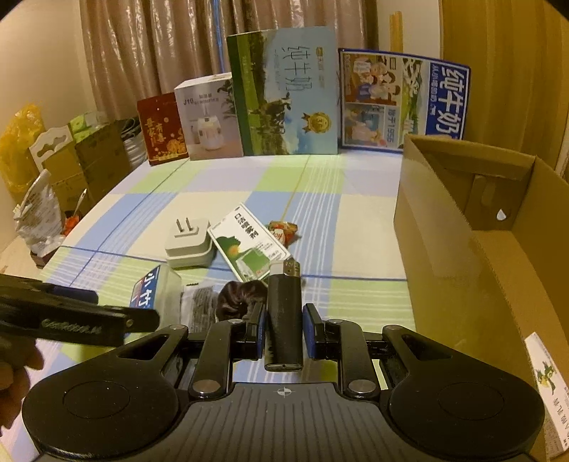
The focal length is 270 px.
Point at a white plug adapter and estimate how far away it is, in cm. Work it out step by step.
Pixel: (188, 246)
Opposite edges: (188, 218), (191, 266)
Size in the image = sqrt((191 - 188)^2 + (266 - 218)^2) = 48 px
Physical size ≈ 5.8 cm
Depth = focal length * physical size / size in the image = 270 * 5.8 / 48 = 32.6 cm
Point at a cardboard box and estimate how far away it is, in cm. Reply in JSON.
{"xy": [483, 215], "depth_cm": 29.0}
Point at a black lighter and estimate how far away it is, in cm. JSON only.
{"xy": [283, 352], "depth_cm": 12.0}
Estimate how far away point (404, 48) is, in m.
0.64
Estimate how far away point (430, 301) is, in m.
0.18
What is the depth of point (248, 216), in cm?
29.8
